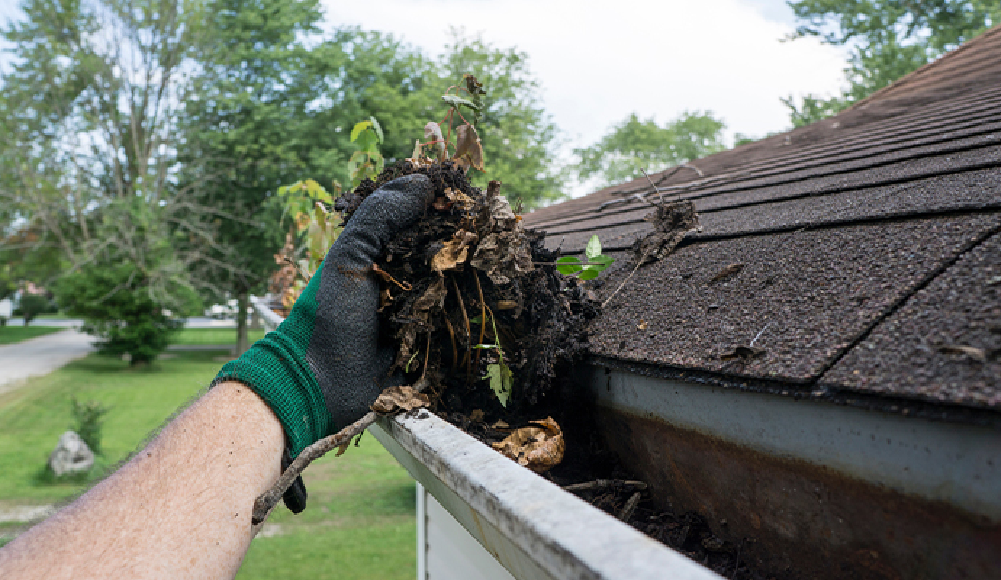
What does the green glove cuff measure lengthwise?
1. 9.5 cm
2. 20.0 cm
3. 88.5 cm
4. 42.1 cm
1
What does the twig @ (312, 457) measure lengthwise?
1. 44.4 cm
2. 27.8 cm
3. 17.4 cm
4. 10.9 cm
4
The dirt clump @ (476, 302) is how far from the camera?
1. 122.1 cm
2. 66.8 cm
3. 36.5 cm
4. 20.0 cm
3
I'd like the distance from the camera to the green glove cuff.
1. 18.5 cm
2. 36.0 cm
2
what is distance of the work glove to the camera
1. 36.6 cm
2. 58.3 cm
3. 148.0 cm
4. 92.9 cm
1
